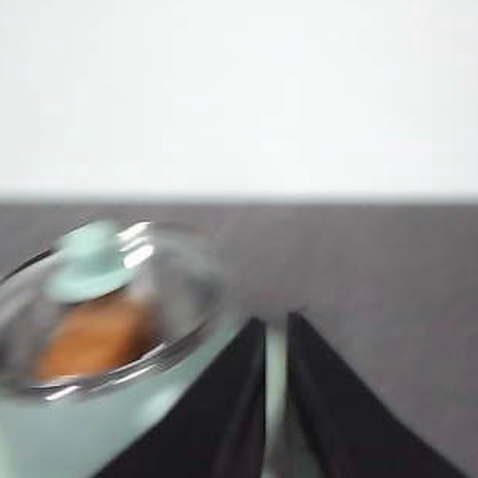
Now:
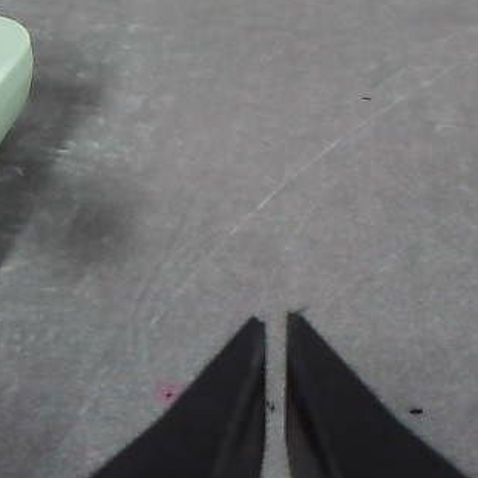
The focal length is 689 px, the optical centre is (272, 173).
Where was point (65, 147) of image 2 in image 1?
hidden
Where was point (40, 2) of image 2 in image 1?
[283, 273]
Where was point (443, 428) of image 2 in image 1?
out of view
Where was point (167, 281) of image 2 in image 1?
out of view
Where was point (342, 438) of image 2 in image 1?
on the gripper
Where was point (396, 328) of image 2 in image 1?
out of view
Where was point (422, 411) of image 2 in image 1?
out of view
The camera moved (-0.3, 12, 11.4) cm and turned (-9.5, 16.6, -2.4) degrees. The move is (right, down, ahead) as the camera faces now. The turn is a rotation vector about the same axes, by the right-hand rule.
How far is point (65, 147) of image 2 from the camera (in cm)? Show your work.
In image 1: hidden, so can't triangulate
Estimated depth: about 38.4 cm
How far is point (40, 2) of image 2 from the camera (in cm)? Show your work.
In image 1: (283, 273)
Lens distortion: small
With the camera's turn undone = (283, 273) rotated by (9.5, -16.6, 2.4) degrees = (77, 155)
Parallax in y = 155 - 2 = 153 px
Pixels from centre = 155 - 173 = -18 px
Depth = (focal length * move down - pixels from centre * move ahead) / parallax = (689 * 12 - (-18) * 11.4) / 153 = (8268 - (-205.2)) / 153 = 8473.2 / 153 = 55.4 cm
